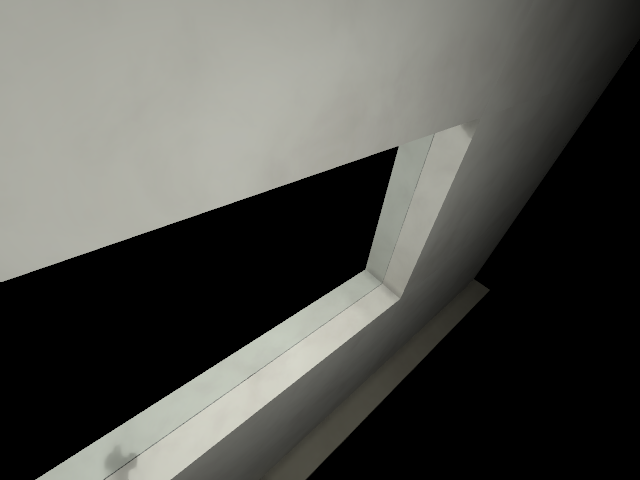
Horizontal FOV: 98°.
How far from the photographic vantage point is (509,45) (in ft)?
2.189

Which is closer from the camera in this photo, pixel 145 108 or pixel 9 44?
pixel 9 44

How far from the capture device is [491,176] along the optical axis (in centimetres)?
119.8

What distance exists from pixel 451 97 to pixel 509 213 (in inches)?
70.54

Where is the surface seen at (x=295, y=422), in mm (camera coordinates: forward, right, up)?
(1447, -128, -953)

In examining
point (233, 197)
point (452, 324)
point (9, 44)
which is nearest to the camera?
point (9, 44)

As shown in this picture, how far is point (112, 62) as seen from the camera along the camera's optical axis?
0.800 feet

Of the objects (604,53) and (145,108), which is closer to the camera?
(145,108)

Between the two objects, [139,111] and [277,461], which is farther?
[277,461]

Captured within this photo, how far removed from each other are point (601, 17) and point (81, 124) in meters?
1.540

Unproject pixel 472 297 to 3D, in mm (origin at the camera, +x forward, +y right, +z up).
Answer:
(2836, 1562, -589)

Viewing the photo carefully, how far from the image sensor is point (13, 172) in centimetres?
24.3

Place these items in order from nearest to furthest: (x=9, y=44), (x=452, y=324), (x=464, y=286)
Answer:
(x=9, y=44), (x=452, y=324), (x=464, y=286)

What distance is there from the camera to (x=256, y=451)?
127.8cm

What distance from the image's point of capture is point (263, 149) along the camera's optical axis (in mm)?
392

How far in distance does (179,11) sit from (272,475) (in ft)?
7.253

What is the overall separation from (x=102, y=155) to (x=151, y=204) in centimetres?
7.3

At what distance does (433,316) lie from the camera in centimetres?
257.6

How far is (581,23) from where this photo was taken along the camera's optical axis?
877 millimetres

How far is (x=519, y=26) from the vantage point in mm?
647

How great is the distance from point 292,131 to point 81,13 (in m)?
0.240

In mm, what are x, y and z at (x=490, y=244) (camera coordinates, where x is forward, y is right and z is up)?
(2311, 1423, -38)

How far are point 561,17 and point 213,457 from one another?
1726 mm
